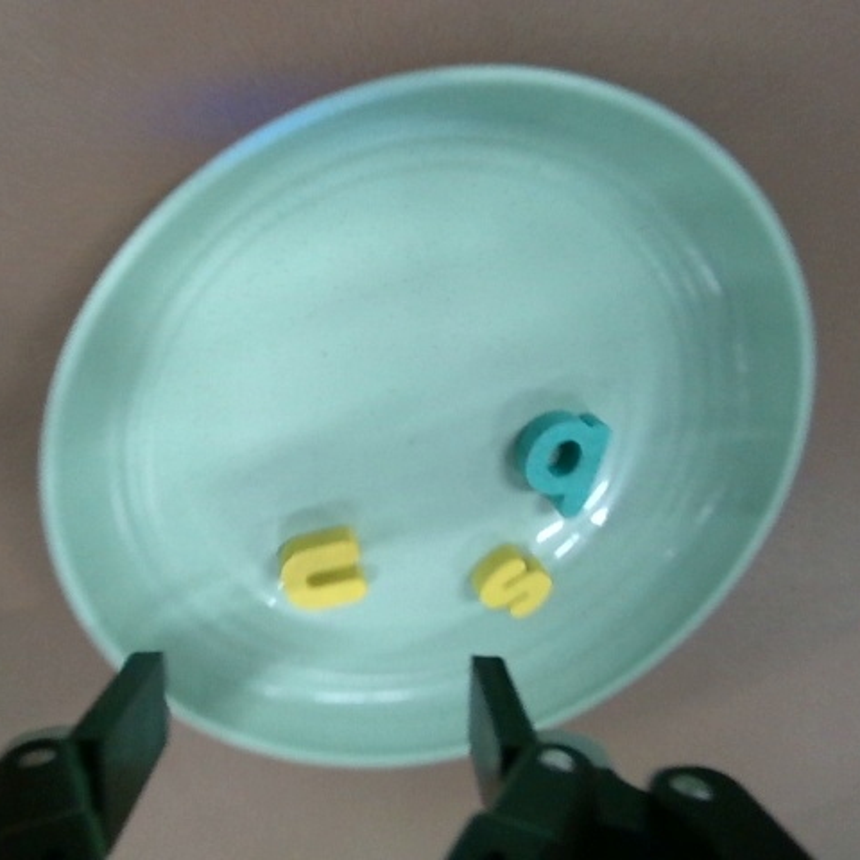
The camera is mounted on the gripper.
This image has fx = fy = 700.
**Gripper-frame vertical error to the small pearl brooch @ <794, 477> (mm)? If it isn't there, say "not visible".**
not visible

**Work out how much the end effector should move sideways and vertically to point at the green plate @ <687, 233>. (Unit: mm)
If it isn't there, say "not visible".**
90 mm right; 107 mm up

